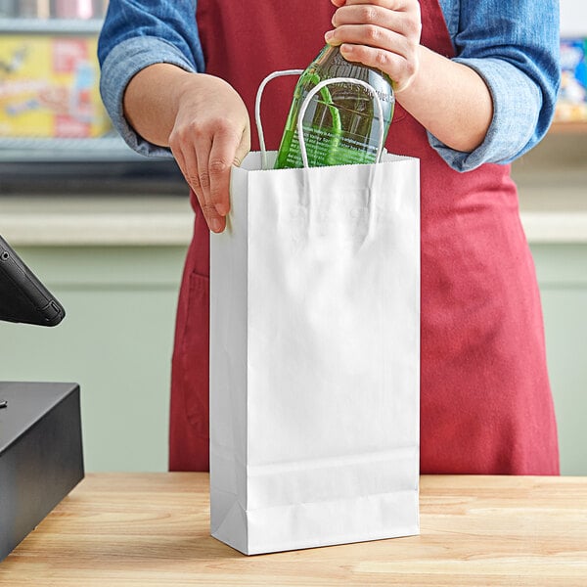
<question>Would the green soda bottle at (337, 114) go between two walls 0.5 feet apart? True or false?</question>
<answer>True.</answer>
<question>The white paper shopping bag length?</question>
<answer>1.0 feet.</answer>
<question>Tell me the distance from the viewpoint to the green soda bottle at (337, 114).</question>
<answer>4.3 feet.</answer>
